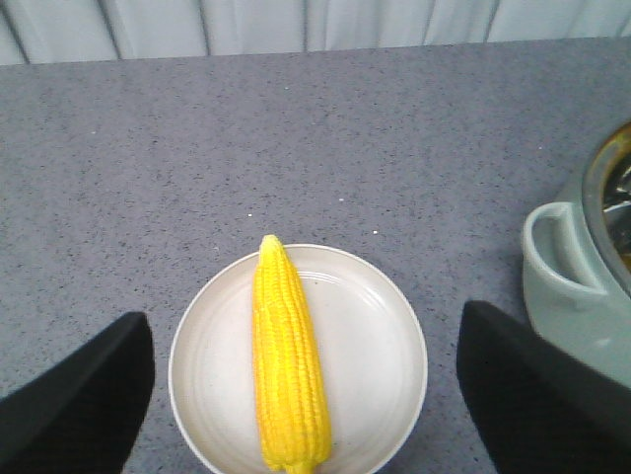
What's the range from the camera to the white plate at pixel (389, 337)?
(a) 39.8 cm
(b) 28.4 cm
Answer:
(a) 39.8 cm
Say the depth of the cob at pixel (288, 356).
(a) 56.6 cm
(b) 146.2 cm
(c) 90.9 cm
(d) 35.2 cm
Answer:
(d) 35.2 cm
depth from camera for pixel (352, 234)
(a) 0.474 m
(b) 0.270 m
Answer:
(a) 0.474 m
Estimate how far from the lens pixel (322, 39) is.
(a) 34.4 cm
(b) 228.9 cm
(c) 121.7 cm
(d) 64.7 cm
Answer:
(d) 64.7 cm
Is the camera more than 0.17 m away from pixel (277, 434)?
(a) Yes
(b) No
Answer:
(a) Yes
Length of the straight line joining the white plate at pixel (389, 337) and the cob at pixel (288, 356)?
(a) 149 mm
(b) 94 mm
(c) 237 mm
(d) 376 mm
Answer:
(b) 94 mm
